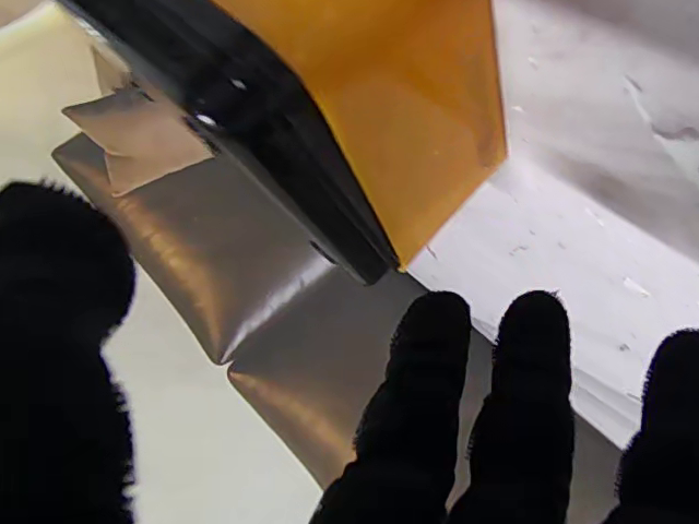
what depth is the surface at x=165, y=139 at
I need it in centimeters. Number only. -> 77.2
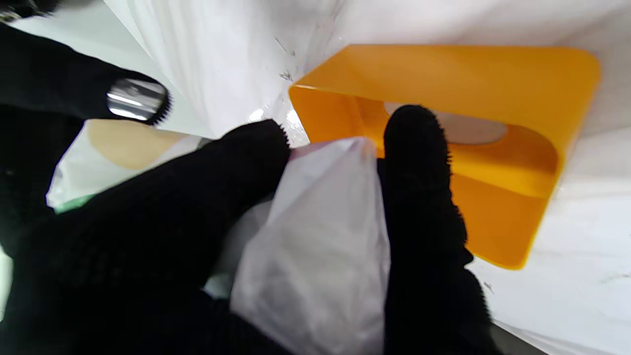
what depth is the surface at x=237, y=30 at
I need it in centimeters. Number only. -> 30.9
